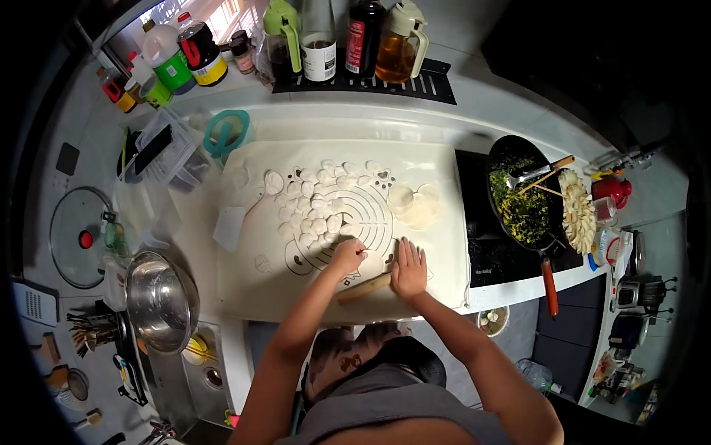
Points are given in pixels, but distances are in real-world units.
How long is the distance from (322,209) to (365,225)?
11.9cm

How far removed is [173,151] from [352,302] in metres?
0.66

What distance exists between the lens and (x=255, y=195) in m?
0.58

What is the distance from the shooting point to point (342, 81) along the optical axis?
0.41 m

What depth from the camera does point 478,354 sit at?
12.21 inches

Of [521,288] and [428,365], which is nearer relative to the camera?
[428,365]

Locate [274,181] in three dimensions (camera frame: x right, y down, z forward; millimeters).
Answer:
(-212, -112, 561)

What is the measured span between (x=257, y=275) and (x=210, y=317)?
0.692 ft

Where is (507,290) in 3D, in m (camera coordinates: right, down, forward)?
(0.501, 0.218, 0.605)

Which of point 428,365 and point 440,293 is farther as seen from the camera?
point 440,293

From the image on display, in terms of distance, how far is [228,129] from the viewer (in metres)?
0.53

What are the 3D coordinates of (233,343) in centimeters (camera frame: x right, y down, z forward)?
(-34.2, 33.2, 50.8)

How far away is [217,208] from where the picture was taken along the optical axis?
0.55 m

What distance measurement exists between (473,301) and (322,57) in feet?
2.34

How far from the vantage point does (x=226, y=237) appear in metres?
0.55

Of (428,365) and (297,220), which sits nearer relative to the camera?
(428,365)

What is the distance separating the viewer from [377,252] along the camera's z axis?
58.9 cm

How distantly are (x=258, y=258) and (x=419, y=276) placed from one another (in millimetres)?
413

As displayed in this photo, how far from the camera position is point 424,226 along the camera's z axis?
603 millimetres

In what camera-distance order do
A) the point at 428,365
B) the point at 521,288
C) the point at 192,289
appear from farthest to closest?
the point at 521,288 > the point at 192,289 > the point at 428,365

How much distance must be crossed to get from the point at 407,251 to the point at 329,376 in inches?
14.14

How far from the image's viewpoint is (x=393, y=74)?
414 millimetres

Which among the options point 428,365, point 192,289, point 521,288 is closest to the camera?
point 428,365
